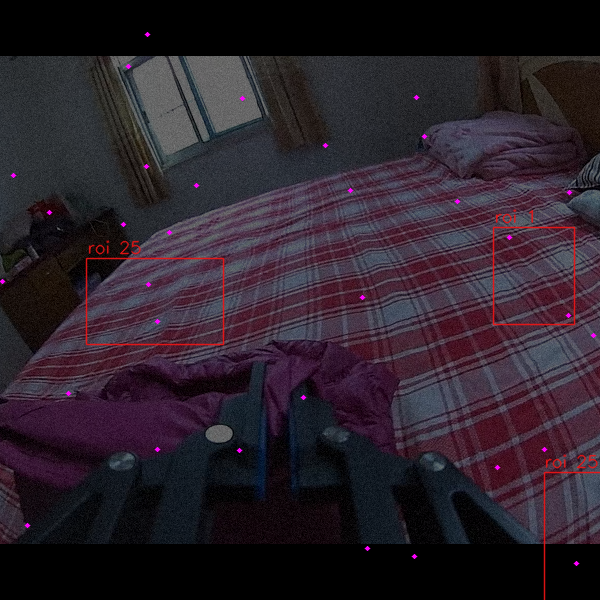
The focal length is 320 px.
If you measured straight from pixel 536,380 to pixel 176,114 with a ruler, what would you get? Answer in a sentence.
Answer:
My estimate is 2.65 meters.
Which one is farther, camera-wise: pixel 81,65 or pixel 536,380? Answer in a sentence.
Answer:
Pixel 81,65 is further away.
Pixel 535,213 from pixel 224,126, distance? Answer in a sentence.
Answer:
They're about 2.21 meters apart.
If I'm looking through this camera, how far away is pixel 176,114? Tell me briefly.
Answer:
2.04 meters.
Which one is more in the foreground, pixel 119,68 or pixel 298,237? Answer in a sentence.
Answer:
Pixel 298,237 is the nearer one.
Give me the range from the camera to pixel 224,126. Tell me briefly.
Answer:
Somewhere near 2.09 meters.
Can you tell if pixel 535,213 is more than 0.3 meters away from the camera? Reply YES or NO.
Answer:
YES.
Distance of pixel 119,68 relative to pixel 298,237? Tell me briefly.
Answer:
Somewhere around 2.38 meters.
